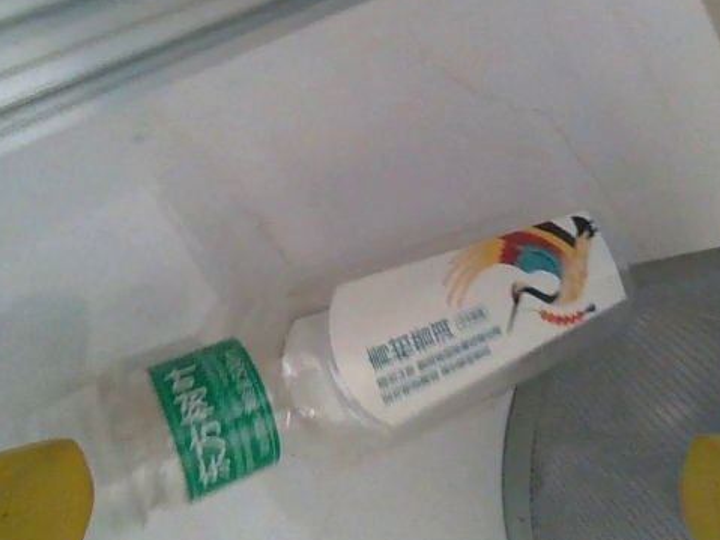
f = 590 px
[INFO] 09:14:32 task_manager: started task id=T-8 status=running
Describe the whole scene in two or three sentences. Clear plastic with a green band and a white label showing a colourful bird lies on a pale surface. A grey, mesh-like object with a curved edge is at the lower right, and ridged grey strips cross the top left corner. Yellow gripper tips show at the lower left and right edges.
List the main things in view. Labelled clear plastic bottle, grey mesh-like object, ridged grey strips, yellow gripper tips
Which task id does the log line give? T-8
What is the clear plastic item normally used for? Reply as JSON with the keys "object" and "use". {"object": "plastic bottle", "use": "holding a drink"}
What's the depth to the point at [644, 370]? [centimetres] The point at [644, 370] appears at a camera distance of 22.0 cm.
